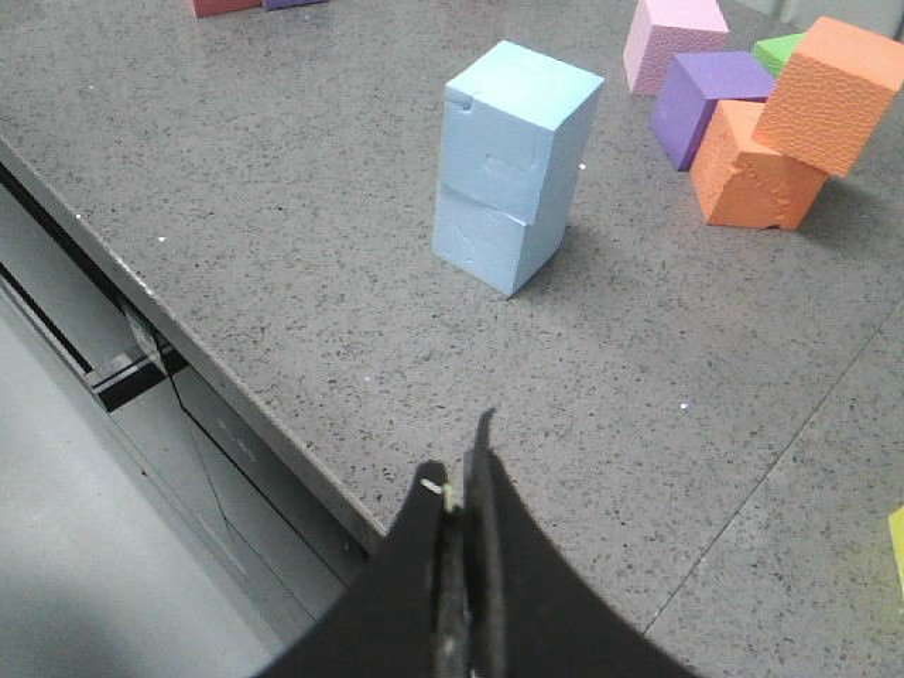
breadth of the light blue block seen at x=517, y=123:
8.0 cm
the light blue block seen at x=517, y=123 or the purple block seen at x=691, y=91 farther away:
The purple block
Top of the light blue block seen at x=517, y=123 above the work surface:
11.8 cm
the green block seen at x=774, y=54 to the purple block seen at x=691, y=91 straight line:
8.5 cm
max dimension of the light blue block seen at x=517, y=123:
12.7 cm
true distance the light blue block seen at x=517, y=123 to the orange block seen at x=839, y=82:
19.4 cm
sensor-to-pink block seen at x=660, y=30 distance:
53.2 cm
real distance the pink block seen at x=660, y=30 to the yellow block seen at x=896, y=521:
37.7 cm
